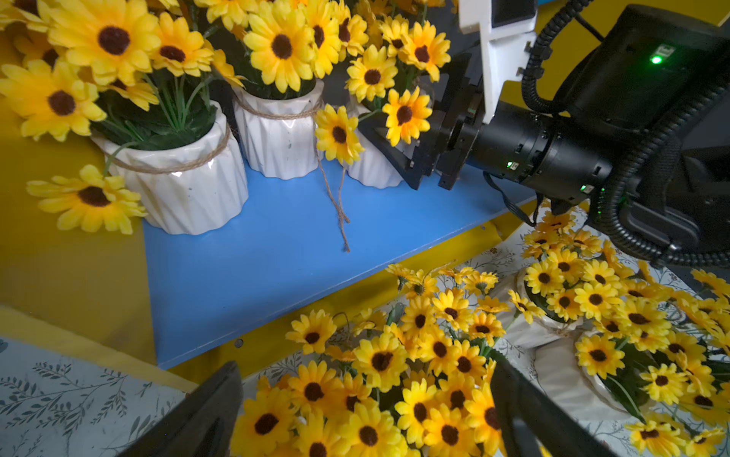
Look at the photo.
Question: How far is the spot at pixel x=415, y=145 located from the spot at pixel x=404, y=56?
A. 2.7 inches
B. 1.4 inches
C. 0.7 inches
Answer: A. 2.7 inches

Question: How far is the spot at pixel x=379, y=205 located from the spot at pixel x=633, y=49?
A. 4.2 inches
B. 8.2 inches
Answer: B. 8.2 inches

Question: How far is the spot at pixel x=421, y=326 located from the spot at pixel x=646, y=103?
A. 24.1 inches
B. 8.3 inches
C. 14.2 inches
D. 40.9 inches
Answer: B. 8.3 inches

